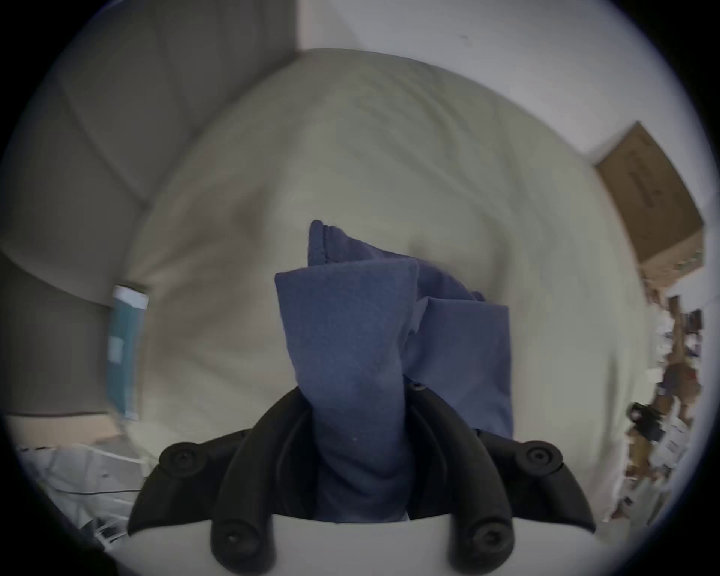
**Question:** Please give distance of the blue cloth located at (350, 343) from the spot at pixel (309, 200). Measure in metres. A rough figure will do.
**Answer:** 0.20 m

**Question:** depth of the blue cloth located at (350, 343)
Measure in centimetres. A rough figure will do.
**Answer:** 8 cm

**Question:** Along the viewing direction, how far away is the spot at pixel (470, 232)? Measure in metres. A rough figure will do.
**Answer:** 0.23 m

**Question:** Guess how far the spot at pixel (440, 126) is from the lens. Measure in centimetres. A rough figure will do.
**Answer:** 30 cm

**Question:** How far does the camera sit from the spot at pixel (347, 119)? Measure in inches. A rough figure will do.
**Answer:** 11 in

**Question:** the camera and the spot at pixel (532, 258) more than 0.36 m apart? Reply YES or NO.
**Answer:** NO

